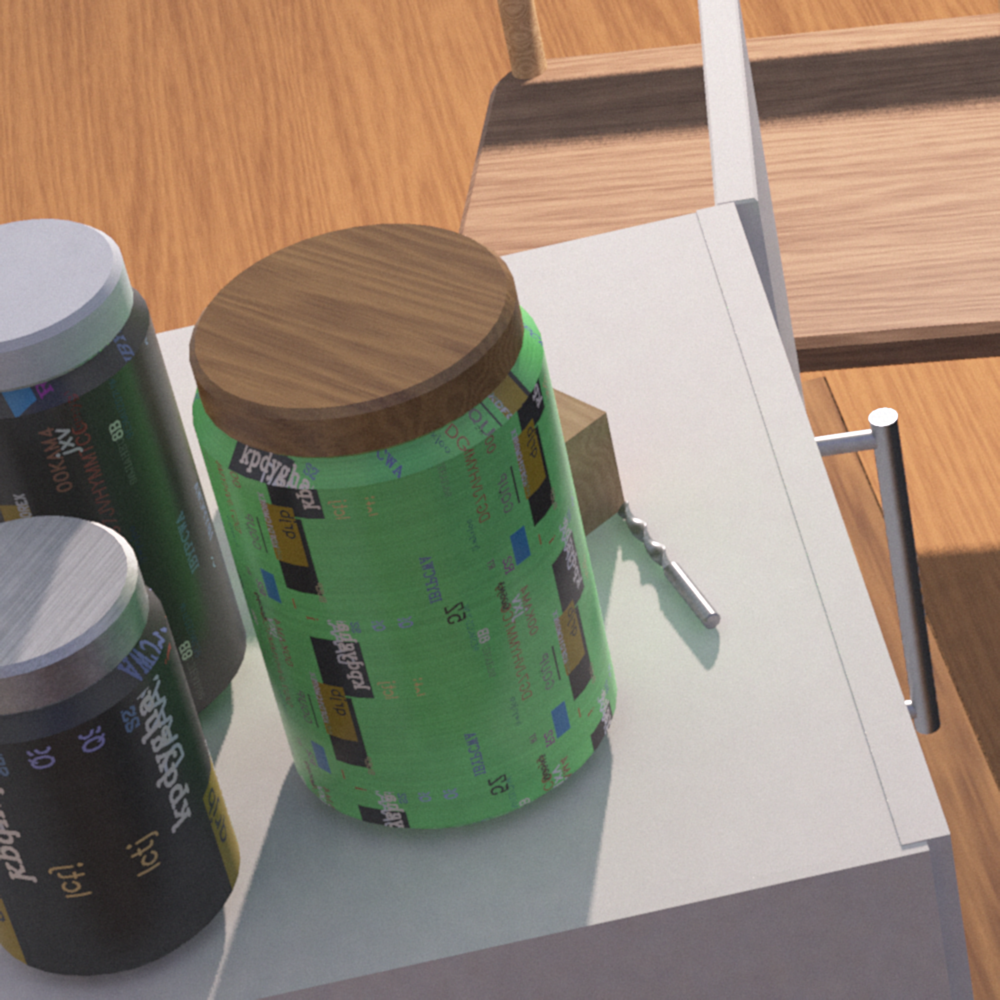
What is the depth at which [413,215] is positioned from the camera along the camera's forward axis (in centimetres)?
335.2

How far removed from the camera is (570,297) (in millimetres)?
1056

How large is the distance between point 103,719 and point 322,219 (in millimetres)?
2603

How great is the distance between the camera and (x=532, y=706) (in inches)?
33.37

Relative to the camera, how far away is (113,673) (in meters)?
0.801

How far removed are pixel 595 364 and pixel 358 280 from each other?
0.675 feet

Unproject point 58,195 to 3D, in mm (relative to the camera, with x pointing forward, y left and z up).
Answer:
(3515, 466, 321)

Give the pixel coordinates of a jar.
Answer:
(404, 523)

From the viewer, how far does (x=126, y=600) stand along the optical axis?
79.9cm

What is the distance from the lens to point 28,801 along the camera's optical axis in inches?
31.71

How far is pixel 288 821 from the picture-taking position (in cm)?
88.3

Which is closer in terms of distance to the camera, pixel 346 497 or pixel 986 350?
pixel 346 497

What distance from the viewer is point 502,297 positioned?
811mm

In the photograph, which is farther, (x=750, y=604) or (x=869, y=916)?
(x=750, y=604)

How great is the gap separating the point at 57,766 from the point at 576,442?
0.675ft

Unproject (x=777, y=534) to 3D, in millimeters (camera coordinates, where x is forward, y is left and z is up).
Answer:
(941, -78, -10)

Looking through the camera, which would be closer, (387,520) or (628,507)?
(387,520)

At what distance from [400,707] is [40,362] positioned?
0.413ft
